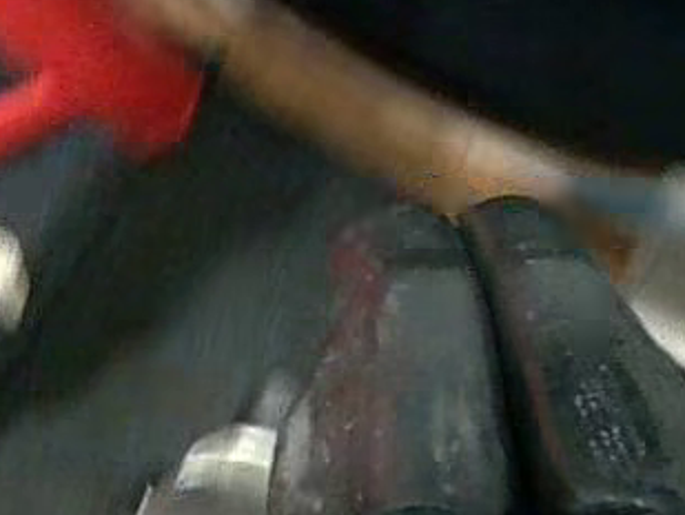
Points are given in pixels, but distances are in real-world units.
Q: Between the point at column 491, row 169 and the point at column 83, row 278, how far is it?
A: Looks like 12.7 inches.
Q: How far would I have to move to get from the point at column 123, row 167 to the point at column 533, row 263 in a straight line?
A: 24.1 inches
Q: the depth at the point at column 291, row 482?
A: The point at column 291, row 482 sits about 2.4 inches away.
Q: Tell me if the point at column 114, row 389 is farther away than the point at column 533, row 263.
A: Yes
